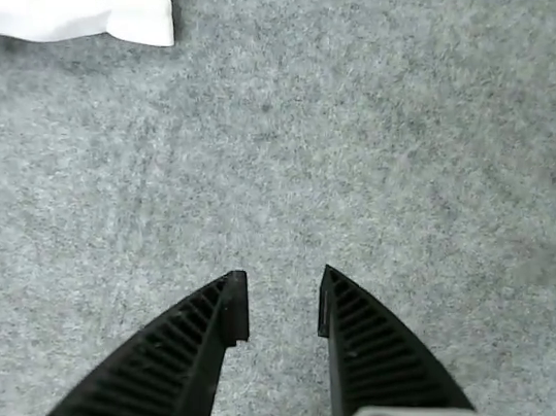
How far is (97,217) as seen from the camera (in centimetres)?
23.7

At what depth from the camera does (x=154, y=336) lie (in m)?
0.10

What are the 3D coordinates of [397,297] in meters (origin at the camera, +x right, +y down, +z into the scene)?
(0.065, 0.048, 0.257)

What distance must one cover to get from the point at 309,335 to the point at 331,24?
0.16m

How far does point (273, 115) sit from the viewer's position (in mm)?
227

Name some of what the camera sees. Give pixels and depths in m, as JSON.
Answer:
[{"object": "white cloth shirt", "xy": [60, 1], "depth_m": 0.177}]

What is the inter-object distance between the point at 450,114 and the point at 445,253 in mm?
72

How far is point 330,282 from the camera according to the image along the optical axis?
126 mm

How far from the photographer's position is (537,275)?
25.6cm

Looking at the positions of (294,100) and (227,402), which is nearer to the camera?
(294,100)

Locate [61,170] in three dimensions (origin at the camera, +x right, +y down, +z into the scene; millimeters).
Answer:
(-107, -19, 230)

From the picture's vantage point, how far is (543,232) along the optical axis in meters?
0.25

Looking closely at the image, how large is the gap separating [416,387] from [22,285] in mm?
227

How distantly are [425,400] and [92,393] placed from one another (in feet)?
0.19

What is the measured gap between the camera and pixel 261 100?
0.23m

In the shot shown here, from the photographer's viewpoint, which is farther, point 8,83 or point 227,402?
point 227,402

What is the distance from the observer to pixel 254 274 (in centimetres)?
25.0
